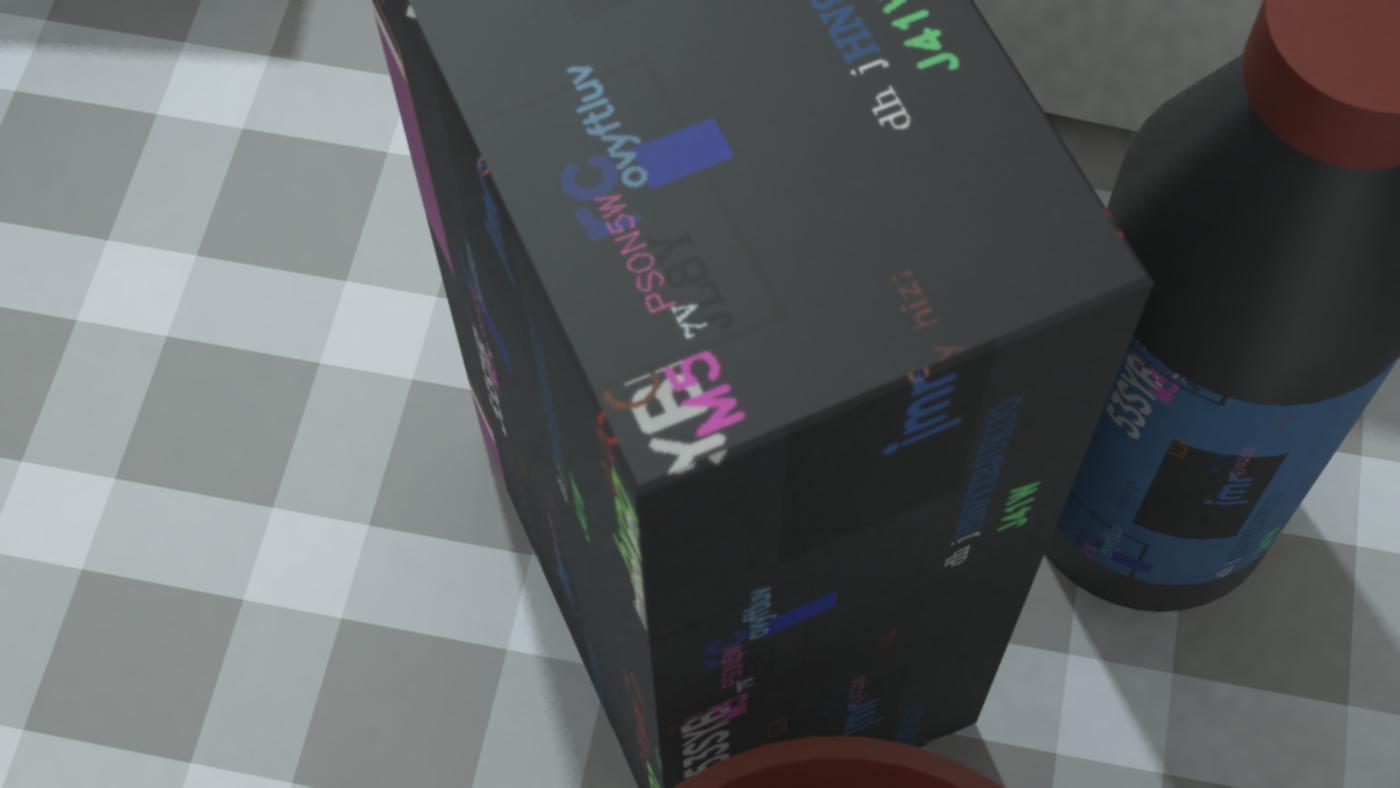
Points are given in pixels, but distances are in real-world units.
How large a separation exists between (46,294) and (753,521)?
23.9 cm

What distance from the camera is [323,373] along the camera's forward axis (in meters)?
0.40

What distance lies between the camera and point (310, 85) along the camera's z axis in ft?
1.43

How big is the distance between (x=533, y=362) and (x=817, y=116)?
51mm

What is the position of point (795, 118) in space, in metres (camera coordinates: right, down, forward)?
(0.011, -0.032, 0.228)

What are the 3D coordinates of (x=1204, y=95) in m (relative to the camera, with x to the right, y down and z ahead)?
(0.073, -0.043, 0.281)

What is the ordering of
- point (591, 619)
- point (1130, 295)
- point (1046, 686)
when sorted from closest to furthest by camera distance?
point (1130, 295) < point (591, 619) < point (1046, 686)

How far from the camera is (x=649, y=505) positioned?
0.21 m

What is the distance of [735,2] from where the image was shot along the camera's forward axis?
0.23 m

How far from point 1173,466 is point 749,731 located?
0.08m

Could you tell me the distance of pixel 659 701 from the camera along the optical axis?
0.27 m

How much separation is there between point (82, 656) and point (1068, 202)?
236 millimetres

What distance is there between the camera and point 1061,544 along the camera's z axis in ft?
1.23

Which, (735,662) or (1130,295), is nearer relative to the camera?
(1130,295)

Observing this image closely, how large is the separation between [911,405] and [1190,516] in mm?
135

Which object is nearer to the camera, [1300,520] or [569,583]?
[569,583]

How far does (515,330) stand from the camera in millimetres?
257

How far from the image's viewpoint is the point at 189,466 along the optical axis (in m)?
0.40

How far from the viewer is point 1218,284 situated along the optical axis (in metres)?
0.28

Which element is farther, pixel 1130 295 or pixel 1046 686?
pixel 1046 686

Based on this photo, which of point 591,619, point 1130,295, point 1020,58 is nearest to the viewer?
point 1130,295

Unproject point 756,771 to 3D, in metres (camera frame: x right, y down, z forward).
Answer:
(0.007, 0.050, 0.257)

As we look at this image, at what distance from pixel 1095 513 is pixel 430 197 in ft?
0.45
